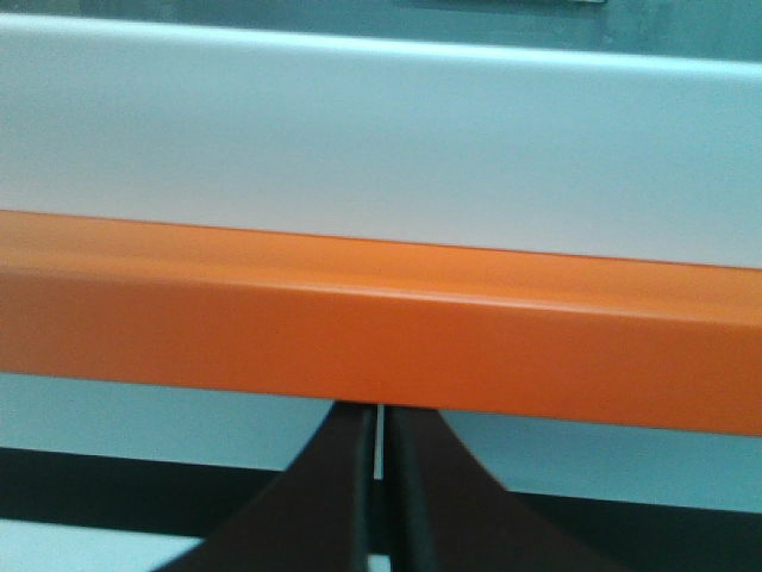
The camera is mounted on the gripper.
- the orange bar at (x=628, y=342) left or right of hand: right
